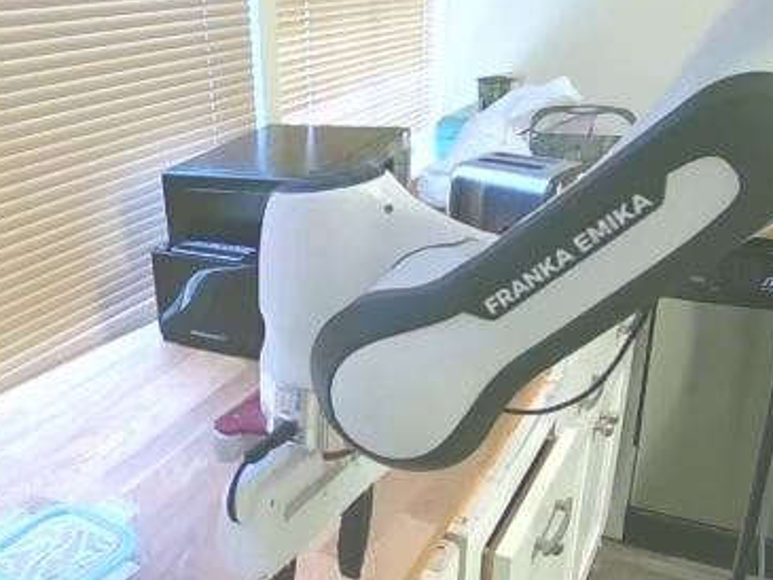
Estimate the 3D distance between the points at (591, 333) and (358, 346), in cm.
10.7
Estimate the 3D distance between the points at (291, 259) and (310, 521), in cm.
19.0
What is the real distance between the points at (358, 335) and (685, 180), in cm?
15.6
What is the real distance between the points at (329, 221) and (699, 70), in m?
0.202
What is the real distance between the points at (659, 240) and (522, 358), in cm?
7.7
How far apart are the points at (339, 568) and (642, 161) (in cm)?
44.8
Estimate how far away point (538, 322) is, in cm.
37.8
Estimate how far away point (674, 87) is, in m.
0.359
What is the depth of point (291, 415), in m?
0.549
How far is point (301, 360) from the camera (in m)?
0.531
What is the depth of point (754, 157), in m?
0.328
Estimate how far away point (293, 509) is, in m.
0.561
